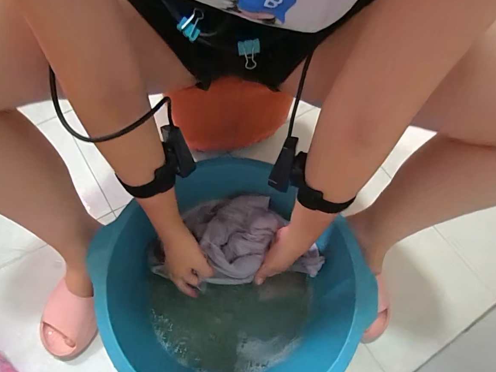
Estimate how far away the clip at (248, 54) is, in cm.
36.1
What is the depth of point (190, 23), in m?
0.351
